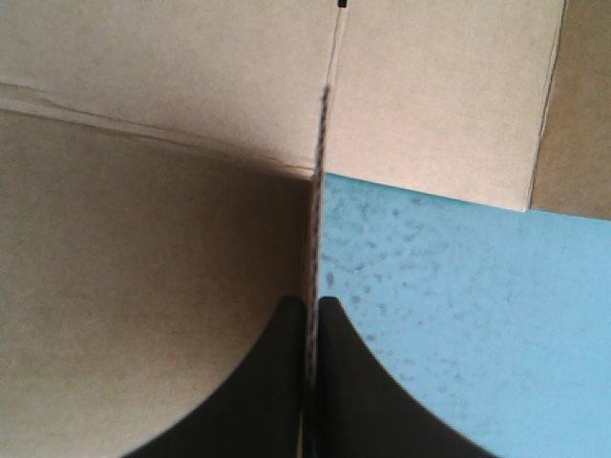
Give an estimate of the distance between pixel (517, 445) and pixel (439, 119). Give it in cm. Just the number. 18.7
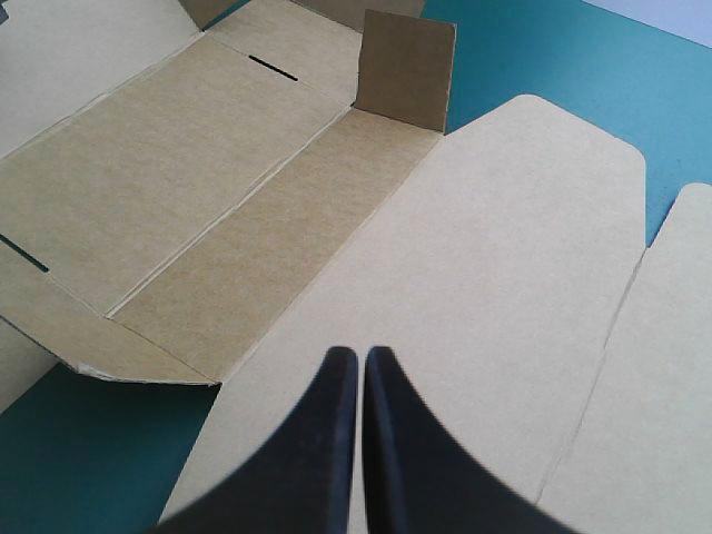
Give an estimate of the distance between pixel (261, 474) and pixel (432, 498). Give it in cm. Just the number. 2.2
